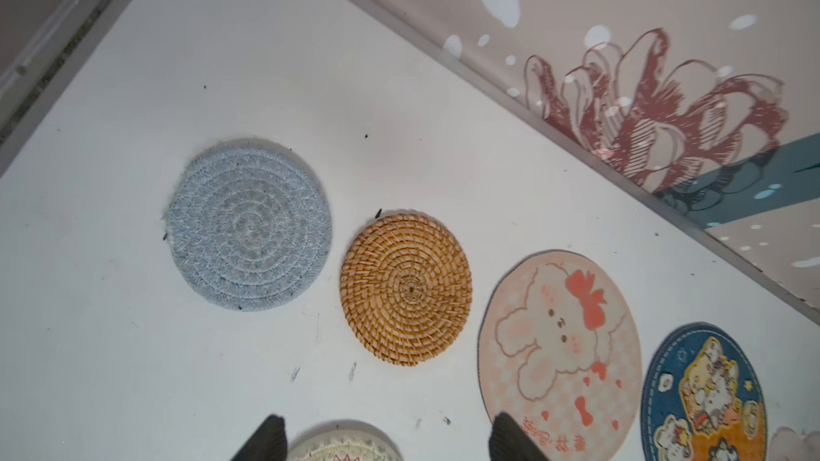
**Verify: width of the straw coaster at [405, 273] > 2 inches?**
Yep.

